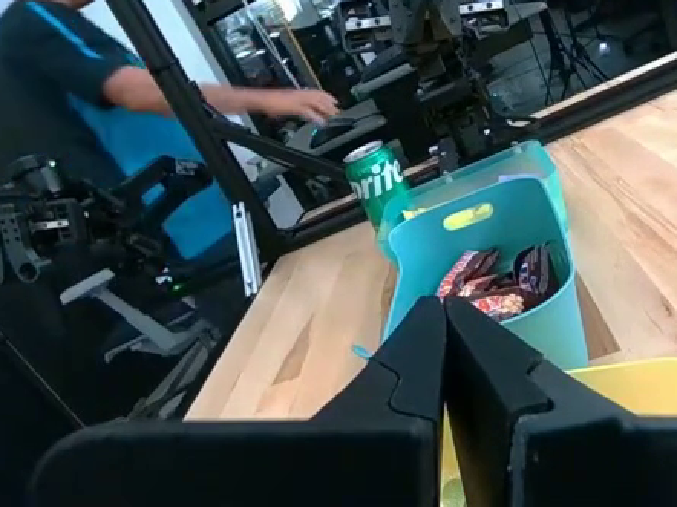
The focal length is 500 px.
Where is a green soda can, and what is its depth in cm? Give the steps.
Position in the image: (376, 175)
Endpoints: (355, 194), (400, 168)
Apparent size = sqrt((400 - 355)**2 + (194 - 168)**2) = 52 px
Physical size ~ 6.4 cm
Depth = focal length * physical size / apparent size = 500 * 6.4 / 52 = 61.5 cm
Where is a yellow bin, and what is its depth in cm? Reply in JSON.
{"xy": [671, 386], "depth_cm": 21.4}
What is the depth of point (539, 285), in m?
0.371
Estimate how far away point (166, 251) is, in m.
0.937
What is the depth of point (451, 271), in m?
0.442
